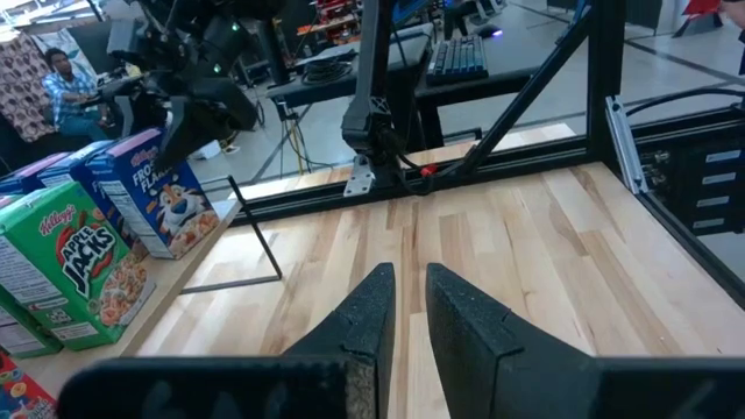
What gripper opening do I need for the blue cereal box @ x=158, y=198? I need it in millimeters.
84

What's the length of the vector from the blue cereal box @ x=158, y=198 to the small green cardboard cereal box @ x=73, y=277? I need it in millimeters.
115

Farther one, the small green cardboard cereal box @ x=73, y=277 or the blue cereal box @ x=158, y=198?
blue cereal box

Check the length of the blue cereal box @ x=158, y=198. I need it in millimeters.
125

